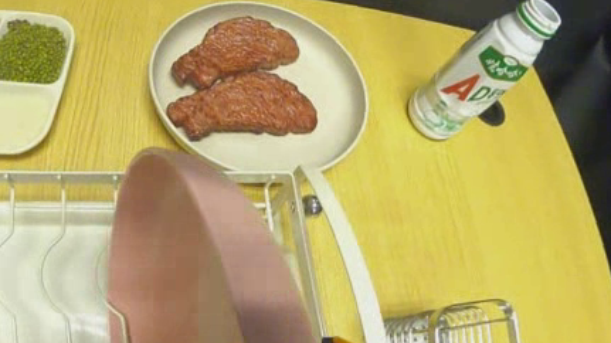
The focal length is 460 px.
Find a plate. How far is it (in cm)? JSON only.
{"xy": [323, 74], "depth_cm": 45.7}
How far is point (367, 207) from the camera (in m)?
0.406
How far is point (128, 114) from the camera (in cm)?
37.0
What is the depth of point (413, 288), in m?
0.376
